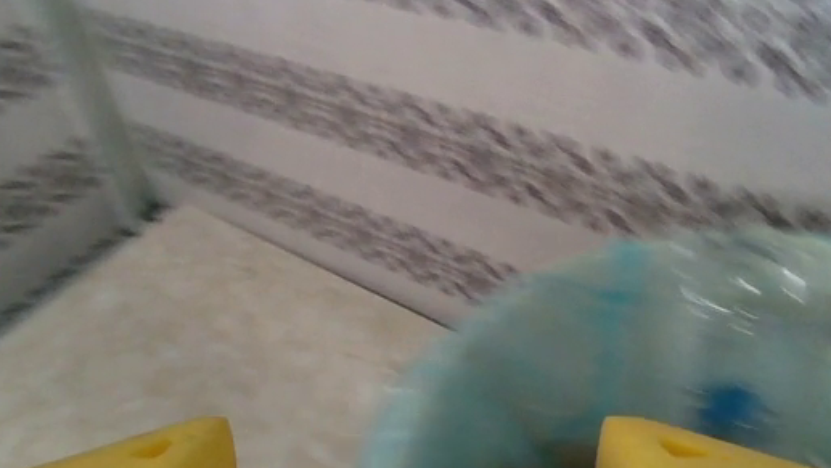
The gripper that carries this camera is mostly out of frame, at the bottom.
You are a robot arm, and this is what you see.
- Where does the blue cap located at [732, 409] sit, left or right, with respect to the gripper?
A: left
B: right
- B
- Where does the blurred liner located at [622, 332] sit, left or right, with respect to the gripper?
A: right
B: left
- A
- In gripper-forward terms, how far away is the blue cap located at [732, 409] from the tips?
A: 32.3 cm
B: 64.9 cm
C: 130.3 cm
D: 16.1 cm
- D
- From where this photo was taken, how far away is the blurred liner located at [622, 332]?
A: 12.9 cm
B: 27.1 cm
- B
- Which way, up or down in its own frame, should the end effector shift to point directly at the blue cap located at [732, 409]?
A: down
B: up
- A
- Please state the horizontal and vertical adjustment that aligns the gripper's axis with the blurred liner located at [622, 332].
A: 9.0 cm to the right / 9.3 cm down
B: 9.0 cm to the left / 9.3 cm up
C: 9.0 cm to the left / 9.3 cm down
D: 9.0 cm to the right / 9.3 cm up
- A
